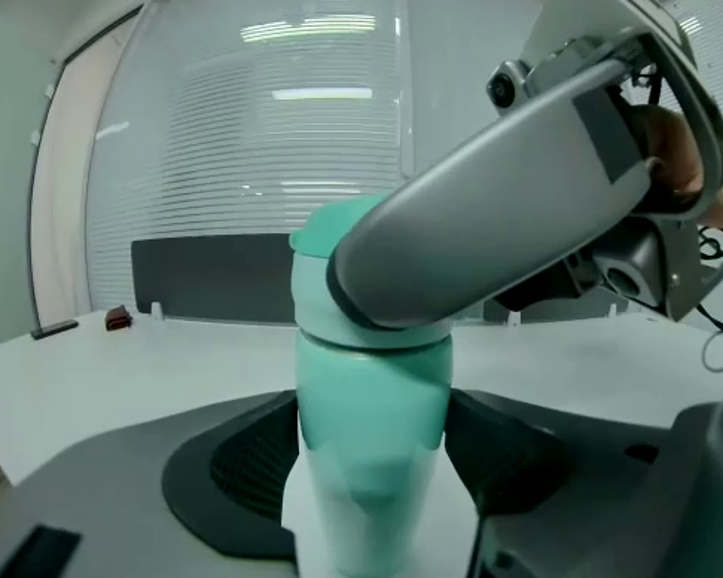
### distance from camera to point (441, 143)? In cm, please. Say it as you would aloud.
Fifty-six centimetres.

### distance from camera to point (246, 239)? In cm, please. Say it as you would aloud.
Fifty-seven centimetres.

### distance from camera to point (408, 158)? In cm, please. Say it as you would aloud.
Fifty-seven centimetres.

### distance from camera to point (214, 300)? In cm, please. Say it as you would aloud.
Sixty centimetres.

### distance from camera to point (417, 236)? In cm, please. Say it as you would aloud.
Four centimetres.

